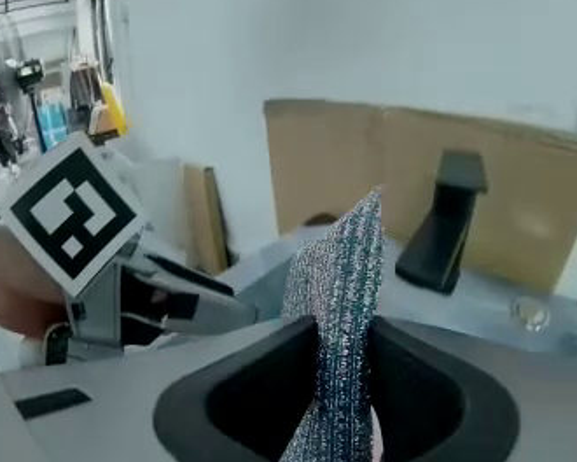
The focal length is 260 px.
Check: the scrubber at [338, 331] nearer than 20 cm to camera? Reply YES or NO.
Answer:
YES.
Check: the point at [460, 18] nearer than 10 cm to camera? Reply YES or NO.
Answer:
NO.
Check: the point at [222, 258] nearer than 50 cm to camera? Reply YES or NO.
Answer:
NO.
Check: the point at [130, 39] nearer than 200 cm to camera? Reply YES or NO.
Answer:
YES.
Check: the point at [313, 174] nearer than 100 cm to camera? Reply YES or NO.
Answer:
YES.
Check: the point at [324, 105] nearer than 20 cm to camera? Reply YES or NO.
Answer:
NO.
